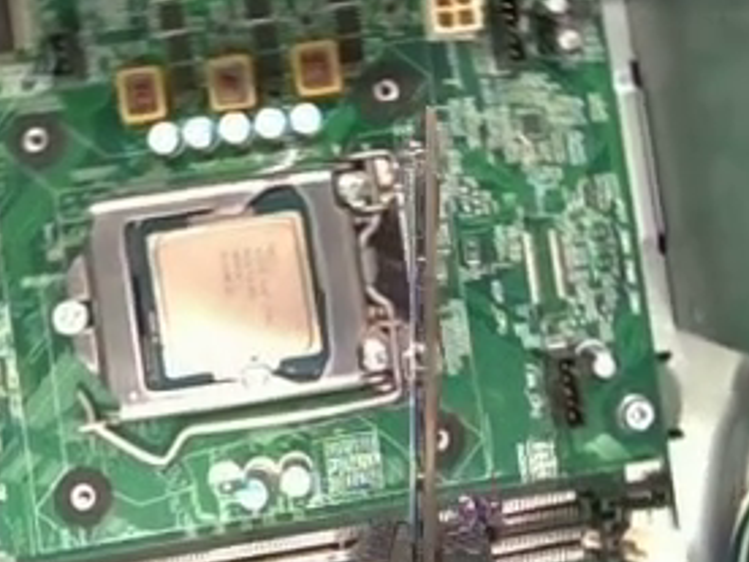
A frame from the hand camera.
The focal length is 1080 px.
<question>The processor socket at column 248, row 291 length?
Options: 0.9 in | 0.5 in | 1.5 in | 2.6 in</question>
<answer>2.6 in</answer>
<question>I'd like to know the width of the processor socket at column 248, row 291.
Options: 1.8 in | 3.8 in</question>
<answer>1.8 in</answer>
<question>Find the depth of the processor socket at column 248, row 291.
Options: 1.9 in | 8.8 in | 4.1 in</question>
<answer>8.8 in</answer>
